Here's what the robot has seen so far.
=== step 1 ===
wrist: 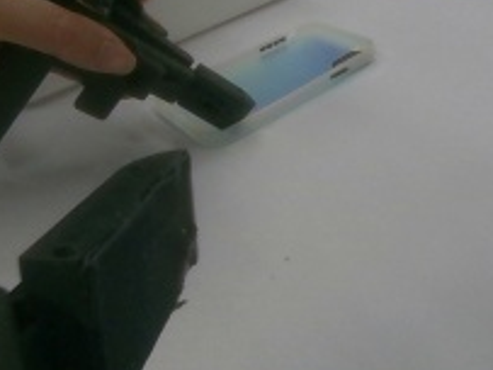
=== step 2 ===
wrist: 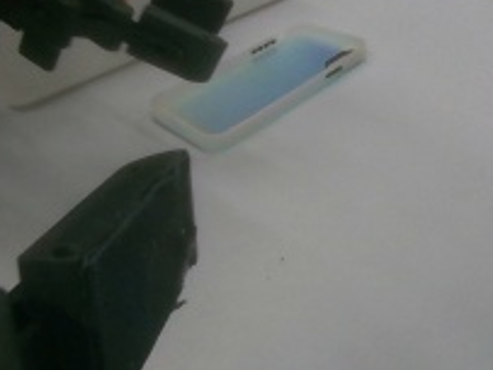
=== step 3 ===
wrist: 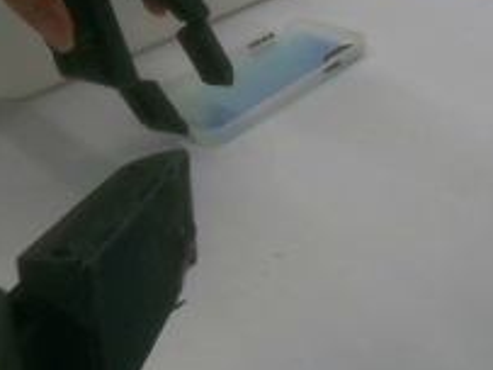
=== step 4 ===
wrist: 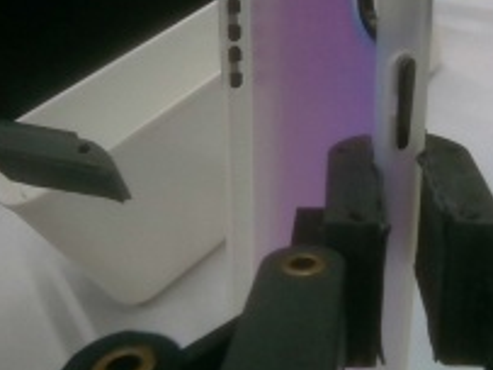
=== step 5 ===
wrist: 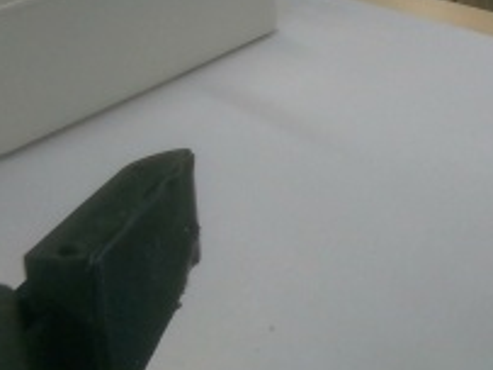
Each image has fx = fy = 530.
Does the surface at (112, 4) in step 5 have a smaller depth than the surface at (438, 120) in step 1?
No.
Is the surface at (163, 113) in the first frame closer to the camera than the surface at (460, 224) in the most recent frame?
No.
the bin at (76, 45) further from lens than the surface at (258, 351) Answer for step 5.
Yes.
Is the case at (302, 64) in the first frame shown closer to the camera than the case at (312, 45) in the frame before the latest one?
No.
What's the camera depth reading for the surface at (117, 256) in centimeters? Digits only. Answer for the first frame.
7.3
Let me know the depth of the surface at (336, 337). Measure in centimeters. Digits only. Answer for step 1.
21.4
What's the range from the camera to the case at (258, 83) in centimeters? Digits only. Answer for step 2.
36.9
